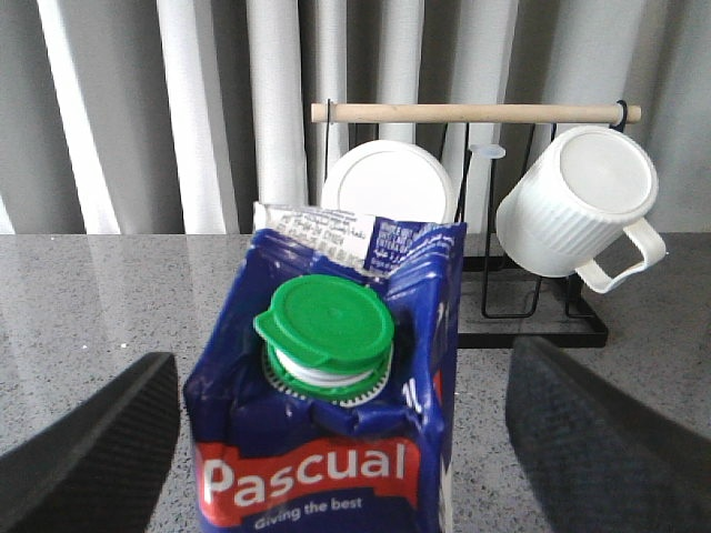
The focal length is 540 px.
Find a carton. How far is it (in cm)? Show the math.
Pixel: (334, 422)
Opposite edges: (194, 366), (454, 379)
Apparent size = √((454 − 194)² + (379 − 366)²) = 260 px
Real size ≈ 6.2 cm
Depth = focal length × real size / apparent size = 540 × 6.2 / 260 = 12.9 cm
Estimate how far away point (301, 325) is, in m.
0.124
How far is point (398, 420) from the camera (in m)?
0.120
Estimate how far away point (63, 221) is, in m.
0.620
